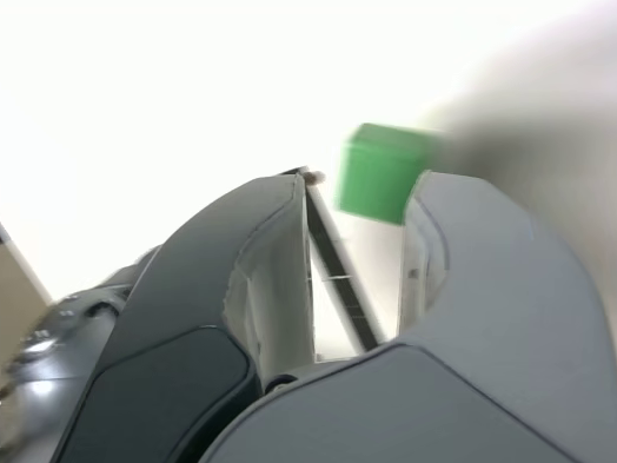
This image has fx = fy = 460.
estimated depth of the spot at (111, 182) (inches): 13.2
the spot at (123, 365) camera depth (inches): 2.8
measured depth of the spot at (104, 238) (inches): 14.4
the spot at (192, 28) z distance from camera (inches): 10.4
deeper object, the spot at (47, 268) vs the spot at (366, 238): spot at (47, 268)
